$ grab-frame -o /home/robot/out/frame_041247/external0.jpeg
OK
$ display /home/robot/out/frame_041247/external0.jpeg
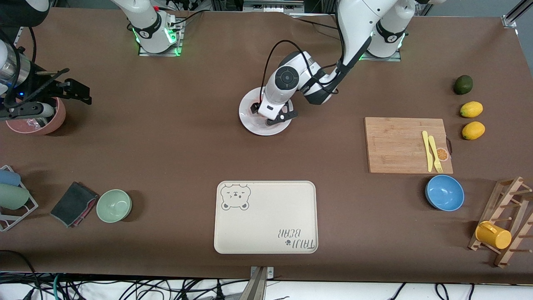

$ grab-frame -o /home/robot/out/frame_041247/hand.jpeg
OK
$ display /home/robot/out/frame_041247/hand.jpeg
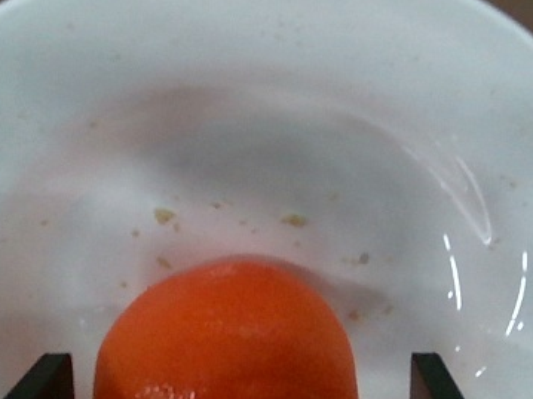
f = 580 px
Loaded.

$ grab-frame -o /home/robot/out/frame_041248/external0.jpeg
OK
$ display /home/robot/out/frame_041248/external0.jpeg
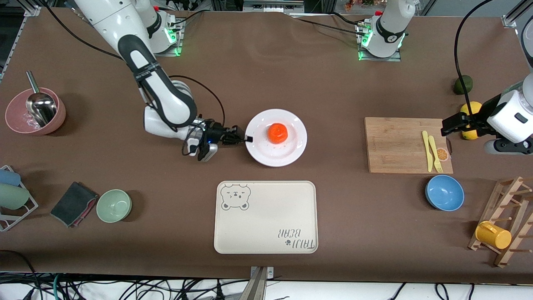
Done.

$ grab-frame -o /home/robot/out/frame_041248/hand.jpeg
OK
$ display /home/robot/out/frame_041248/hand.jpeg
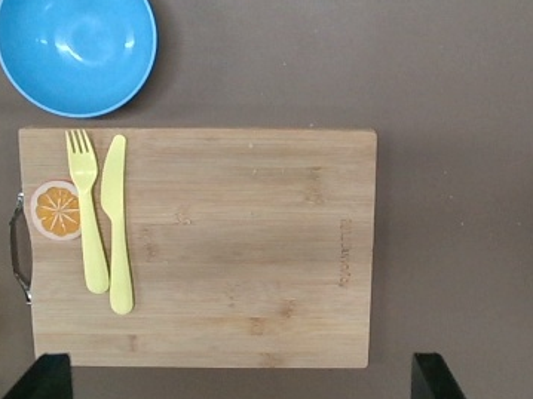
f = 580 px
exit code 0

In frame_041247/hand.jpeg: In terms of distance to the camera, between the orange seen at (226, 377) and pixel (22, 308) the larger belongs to pixel (22, 308).
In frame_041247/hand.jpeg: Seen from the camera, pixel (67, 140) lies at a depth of 14.9 cm.
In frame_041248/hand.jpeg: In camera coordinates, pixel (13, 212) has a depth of 55.7 cm.
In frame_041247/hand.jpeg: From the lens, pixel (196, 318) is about 14.4 cm away.
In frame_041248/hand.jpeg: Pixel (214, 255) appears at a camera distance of 55.3 cm.
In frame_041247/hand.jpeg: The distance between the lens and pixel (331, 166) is 16.1 cm.
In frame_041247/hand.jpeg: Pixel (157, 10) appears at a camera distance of 12.7 cm.
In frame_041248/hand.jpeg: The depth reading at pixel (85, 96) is 50.5 cm.
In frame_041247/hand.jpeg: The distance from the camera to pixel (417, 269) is 17.4 cm.
